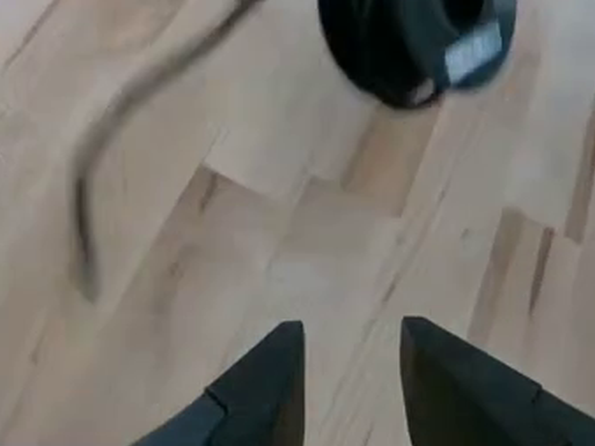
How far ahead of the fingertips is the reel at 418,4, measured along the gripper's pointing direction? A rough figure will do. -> Looks like 128 millimetres.
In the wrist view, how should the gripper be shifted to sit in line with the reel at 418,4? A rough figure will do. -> Move 35 millimetres right and 67 millimetres up to align with the reel at 418,4.
